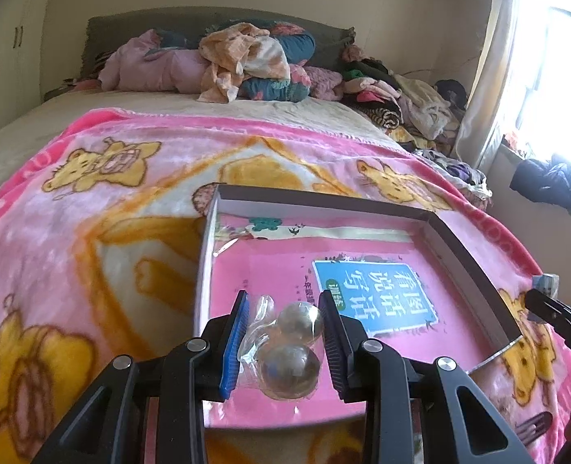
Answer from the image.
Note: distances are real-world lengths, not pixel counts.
### What's the spatial distance between point <144, 303> and point <282, 317>?
~0.128 m

### Find which of point <377, 357> and point <144, 303> lies farther from the camera.
point <144, 303>

### Depth reading at point <336, 178>?
~0.437 m

### What depth does the camera see point <206, 233> at?
~0.196 m

### Length of the straight line joining point <336, 178> and point <206, 233>?
~0.302 m

### What depth would a depth sensor at the camera report for point <282, 317>?
~0.102 m

